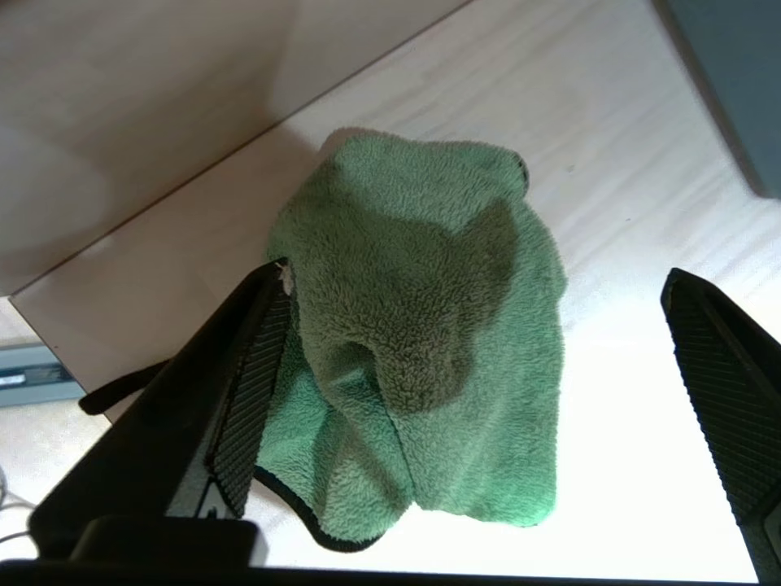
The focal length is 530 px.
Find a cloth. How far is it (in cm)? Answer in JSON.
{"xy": [413, 326], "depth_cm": 17.1}
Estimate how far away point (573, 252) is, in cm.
25.7
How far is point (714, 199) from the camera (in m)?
0.268
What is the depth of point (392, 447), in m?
0.198
